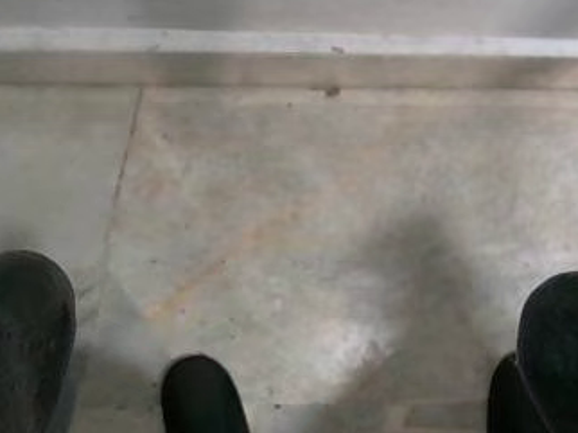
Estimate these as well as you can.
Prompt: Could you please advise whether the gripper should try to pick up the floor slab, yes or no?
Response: No

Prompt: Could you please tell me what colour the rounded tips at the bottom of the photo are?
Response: Black or very dark

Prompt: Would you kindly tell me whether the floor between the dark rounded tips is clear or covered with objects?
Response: Clear, with small specks

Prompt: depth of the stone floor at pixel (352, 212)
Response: 67.2 centimeters

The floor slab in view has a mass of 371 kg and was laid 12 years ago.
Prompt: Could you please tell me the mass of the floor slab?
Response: The floor slab has a mass of 371 kg.

